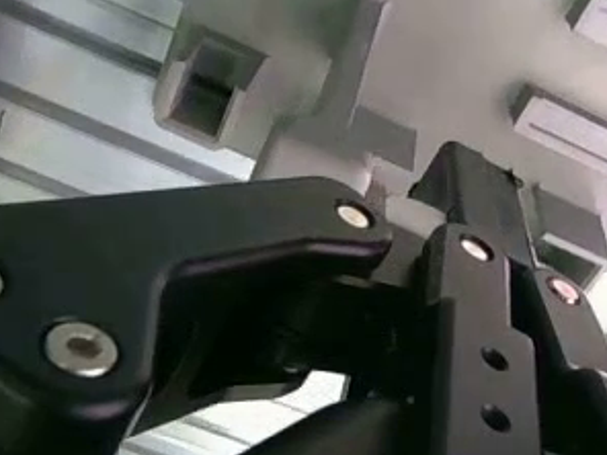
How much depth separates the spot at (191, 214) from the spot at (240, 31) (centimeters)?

Roughly 24.1 cm

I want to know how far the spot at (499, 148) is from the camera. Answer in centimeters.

Roughly 35.0 cm

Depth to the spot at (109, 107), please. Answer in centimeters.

Roughly 37.8 cm

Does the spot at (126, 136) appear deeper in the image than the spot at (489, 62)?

Yes

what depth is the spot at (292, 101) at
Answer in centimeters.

Roughly 35.5 cm

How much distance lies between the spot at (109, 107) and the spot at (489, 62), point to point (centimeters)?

Roughly 17.0 cm

